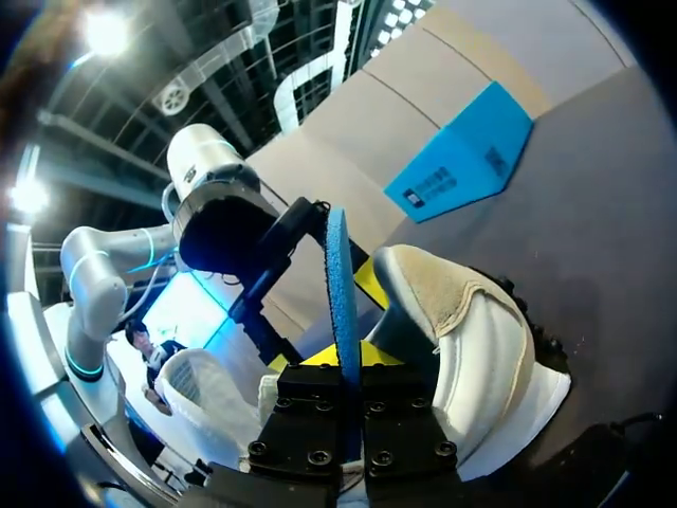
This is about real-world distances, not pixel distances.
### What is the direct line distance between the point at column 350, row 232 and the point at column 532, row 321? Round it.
Approx. 157 cm.

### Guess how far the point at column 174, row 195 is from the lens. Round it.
Approx. 23 cm.

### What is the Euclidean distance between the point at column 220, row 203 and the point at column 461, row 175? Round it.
Approx. 38 cm.

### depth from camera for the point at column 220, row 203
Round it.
Approx. 12 cm.

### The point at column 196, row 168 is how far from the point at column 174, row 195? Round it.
Approx. 11 cm.

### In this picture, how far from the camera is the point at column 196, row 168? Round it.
Approx. 18 cm.

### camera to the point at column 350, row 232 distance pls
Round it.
Approx. 166 cm.

